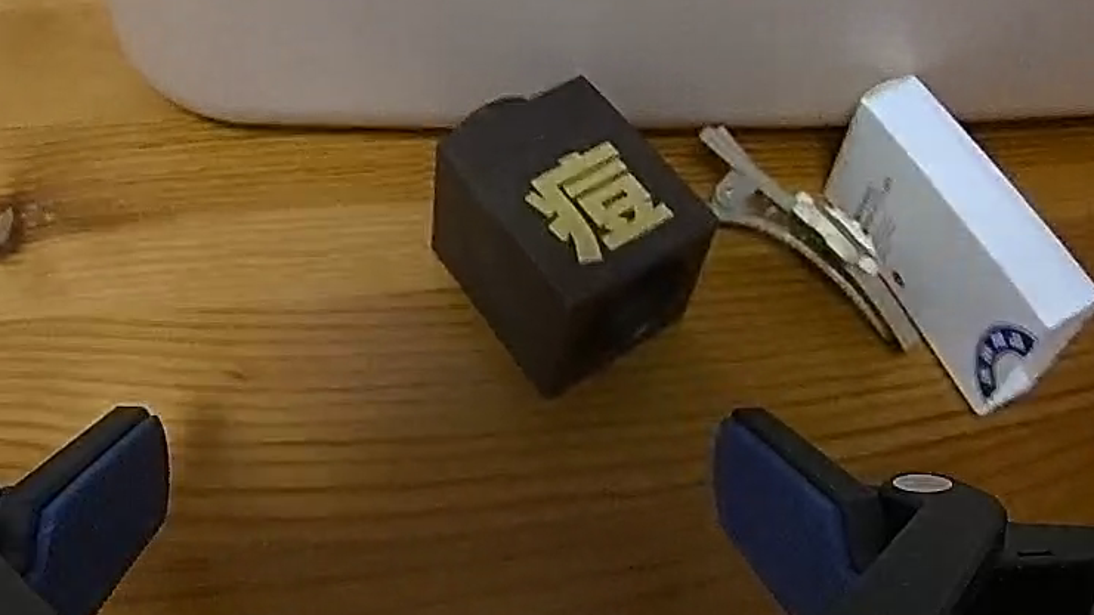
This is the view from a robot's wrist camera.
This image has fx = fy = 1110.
### With x growing to the right, is centre_x minus the white box located at (976, 265)'s x less than zero?
yes

### In photo terms, if a rope tied to the white box located at (976, 265) is pulled leftwards, does the white box located at (976, 265) move toward the centre or away from the centre?
toward the centre

